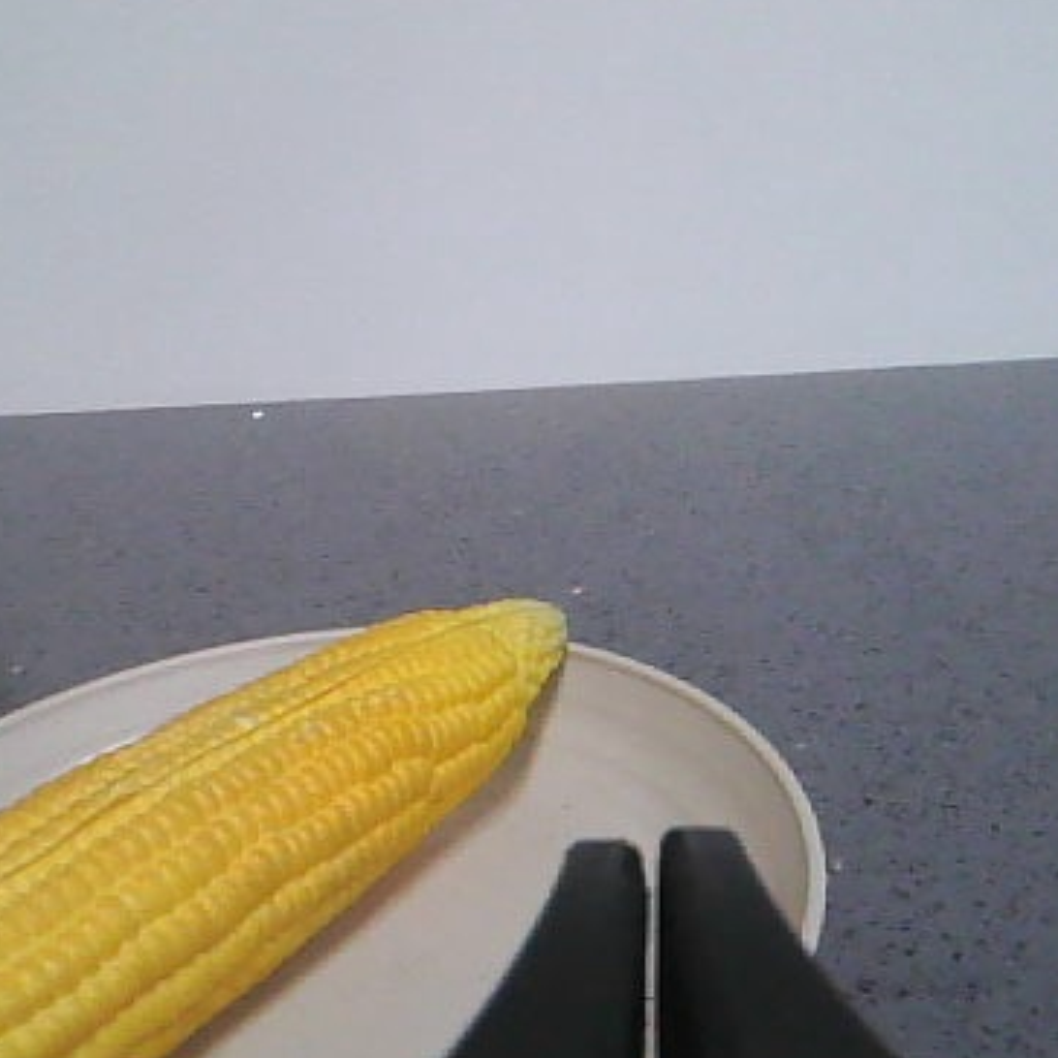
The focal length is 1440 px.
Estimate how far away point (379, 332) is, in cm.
64.3
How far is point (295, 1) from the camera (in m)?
0.588
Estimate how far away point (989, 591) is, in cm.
42.1
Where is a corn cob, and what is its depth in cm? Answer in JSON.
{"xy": [1, 980], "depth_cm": 21.7}
